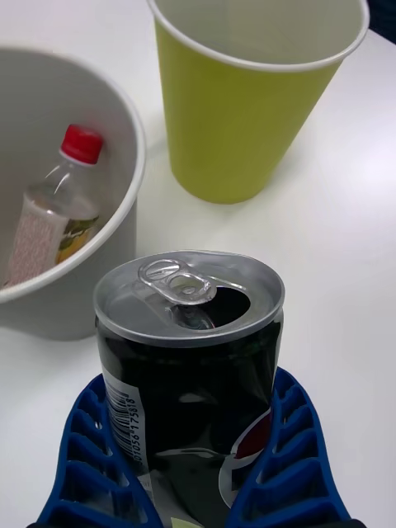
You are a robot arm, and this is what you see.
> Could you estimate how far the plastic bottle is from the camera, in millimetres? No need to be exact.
Approximately 279 mm.
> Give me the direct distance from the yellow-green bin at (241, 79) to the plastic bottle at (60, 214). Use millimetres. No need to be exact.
Estimated: 189 mm.
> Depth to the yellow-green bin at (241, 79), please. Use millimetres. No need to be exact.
That's 265 mm.
